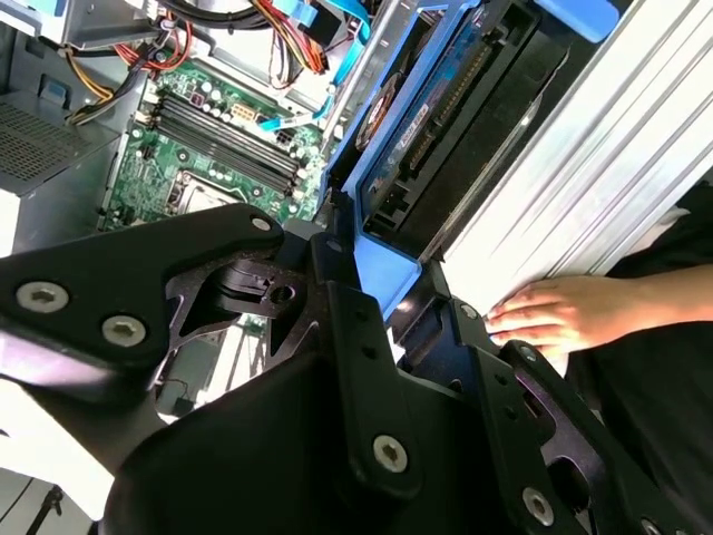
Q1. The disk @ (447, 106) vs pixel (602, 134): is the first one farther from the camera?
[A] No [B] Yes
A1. A

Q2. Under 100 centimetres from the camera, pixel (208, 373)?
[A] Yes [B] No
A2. A

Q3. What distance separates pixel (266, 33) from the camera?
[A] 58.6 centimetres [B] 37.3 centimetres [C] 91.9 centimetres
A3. B

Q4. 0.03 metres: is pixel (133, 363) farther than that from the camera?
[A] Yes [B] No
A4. A

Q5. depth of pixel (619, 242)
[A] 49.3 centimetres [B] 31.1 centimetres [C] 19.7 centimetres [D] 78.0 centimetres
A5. A

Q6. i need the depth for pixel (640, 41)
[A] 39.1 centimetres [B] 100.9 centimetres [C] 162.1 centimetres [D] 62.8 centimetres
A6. A

